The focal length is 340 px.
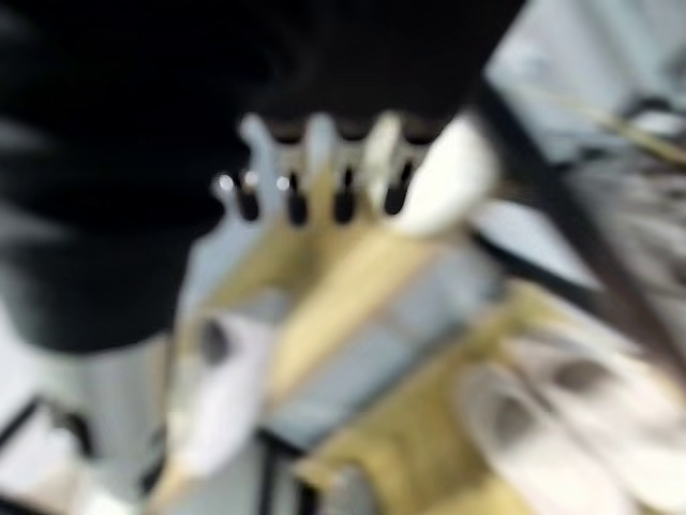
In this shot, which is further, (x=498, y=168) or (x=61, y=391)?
(x=498, y=168)

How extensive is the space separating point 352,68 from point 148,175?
45 mm

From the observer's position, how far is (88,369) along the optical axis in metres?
0.083

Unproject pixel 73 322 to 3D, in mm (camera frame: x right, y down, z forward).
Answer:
(-54, 10, 72)

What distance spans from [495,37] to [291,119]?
4.6 centimetres

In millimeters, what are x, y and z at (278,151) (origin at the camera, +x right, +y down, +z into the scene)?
(-16, -40, 112)

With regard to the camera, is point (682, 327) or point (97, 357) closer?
point (97, 357)

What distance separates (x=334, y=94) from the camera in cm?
7.5

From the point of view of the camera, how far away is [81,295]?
68 mm

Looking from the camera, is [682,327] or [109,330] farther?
[682,327]

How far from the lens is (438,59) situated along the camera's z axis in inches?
2.77

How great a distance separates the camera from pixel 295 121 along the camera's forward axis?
84mm

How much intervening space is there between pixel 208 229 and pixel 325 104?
1.53 inches

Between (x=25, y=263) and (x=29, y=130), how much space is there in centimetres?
2.5

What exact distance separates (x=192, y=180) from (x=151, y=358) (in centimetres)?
5.2

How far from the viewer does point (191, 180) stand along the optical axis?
0.062 metres

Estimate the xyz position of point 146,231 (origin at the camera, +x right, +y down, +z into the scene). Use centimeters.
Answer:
(-3.3, -0.8, 6.2)

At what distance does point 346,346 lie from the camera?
13.00 inches

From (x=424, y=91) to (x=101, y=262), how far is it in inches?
3.04

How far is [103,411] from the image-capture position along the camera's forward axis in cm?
9.4

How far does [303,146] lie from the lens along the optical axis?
11.4 cm
